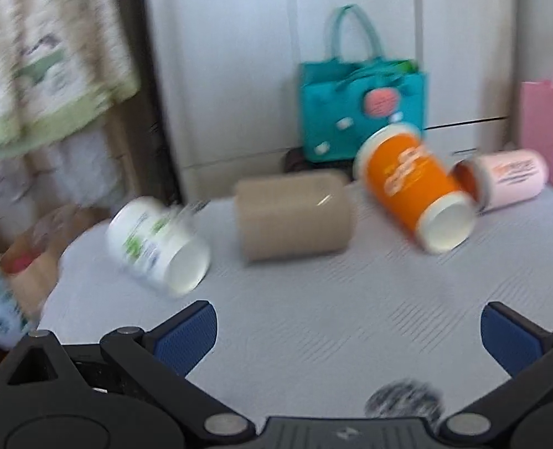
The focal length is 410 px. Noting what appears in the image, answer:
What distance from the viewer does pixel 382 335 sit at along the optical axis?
298mm

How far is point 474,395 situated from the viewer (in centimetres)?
23.7

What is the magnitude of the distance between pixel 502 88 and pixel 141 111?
3.797 feet

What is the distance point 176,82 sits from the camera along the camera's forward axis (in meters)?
0.98

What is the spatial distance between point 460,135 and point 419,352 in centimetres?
108.9

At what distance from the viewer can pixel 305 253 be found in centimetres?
38.7

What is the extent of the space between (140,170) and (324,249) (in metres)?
1.03

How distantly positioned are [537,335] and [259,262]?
1.046ft

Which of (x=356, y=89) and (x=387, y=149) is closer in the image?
(x=387, y=149)

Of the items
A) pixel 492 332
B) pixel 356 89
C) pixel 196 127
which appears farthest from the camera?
pixel 196 127

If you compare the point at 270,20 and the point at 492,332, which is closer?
the point at 492,332

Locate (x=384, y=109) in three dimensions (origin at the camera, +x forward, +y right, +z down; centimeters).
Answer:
(86.9, 23.5, -25.6)

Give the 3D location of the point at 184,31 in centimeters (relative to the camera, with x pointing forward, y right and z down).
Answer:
(91.9, -24.1, -46.5)

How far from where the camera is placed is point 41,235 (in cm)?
100.2

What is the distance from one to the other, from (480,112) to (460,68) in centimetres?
17.1

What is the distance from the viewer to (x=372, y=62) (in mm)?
954

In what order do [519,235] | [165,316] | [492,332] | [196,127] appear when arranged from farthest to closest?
[196,127] > [519,235] > [165,316] > [492,332]

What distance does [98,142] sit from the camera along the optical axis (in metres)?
1.01

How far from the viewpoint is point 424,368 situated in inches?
10.39

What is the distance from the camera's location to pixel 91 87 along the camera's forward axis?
714 millimetres

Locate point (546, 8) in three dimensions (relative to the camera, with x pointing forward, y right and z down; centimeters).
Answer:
(87.4, 74.7, -62.4)

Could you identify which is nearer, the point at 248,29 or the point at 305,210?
the point at 305,210

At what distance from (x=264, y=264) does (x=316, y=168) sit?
2.038 ft
